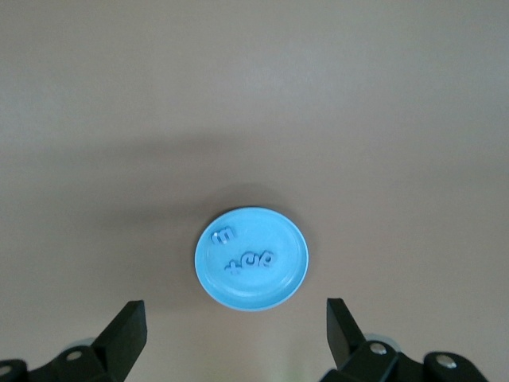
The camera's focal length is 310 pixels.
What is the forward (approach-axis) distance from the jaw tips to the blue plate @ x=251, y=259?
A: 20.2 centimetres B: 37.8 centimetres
B: 37.8 centimetres
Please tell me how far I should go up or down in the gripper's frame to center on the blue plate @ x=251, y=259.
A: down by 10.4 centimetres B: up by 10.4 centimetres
A: down by 10.4 centimetres
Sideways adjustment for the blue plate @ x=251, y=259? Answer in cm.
Right by 0.6 centimetres
